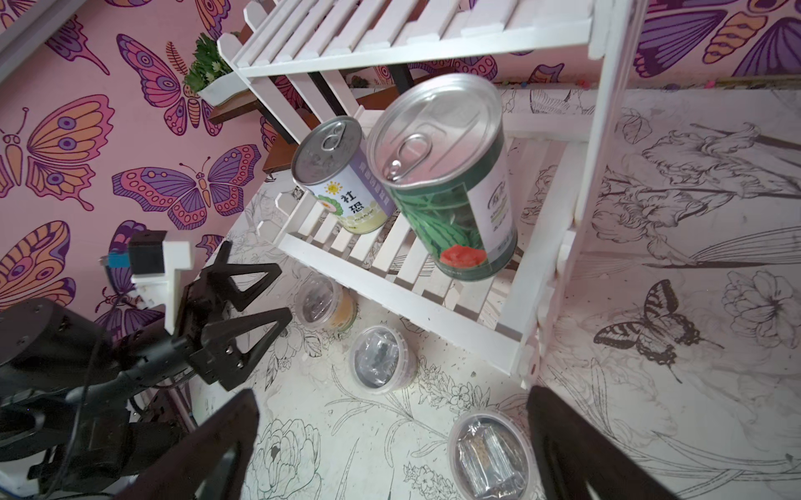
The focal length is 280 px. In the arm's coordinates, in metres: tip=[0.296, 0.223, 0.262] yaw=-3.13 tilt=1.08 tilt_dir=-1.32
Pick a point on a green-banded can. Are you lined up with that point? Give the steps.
Green-banded can: pixel (435, 143)
Where the gripper would land if lowered vertically: (485, 426)
Gap right in the image: about 0.022 m, ignoring height (the point only appears left of the landing spot because of the viewpoint)
Gap up in the image: about 0.115 m
Image right, in the arm's axes = (cos(yaw), sin(yaw)) = (cos(-3.13), sin(-3.13)) = (-1.000, -0.012)
Image up, in the arm's axes = (-sin(yaw), cos(yaw)) = (0.012, -1.000)
Move = gap right * image right + gap up * image up = 0.022 * (-1.000, -0.012) + 0.115 * (0.012, -1.000) = (-0.021, -0.115) m
New position = tip + move = (0.296, 0.223) + (-0.021, -0.115) = (0.275, 0.108) m
Length of the move = sqrt((-0.021)^2 + (-0.115)^2) = 0.117 m
Lined up (within 0.02 m)? 0.117 >= 0.02, so no
